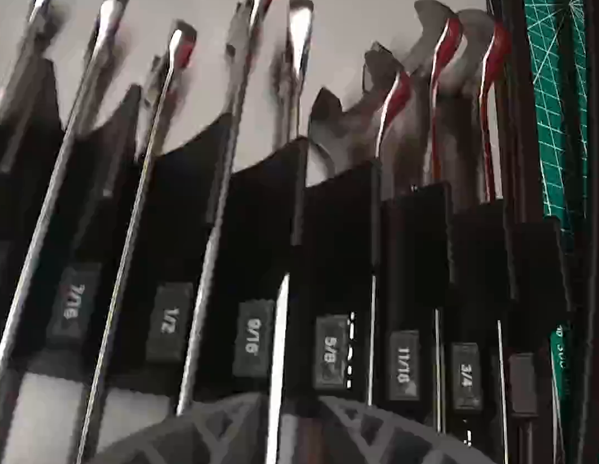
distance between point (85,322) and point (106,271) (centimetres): 1.3
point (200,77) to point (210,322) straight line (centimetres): 8.4
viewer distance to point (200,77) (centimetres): 16.6
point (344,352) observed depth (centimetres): 11.8
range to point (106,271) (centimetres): 11.6
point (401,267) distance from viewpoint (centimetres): 13.1
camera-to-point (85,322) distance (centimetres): 10.7
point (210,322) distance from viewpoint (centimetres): 11.9
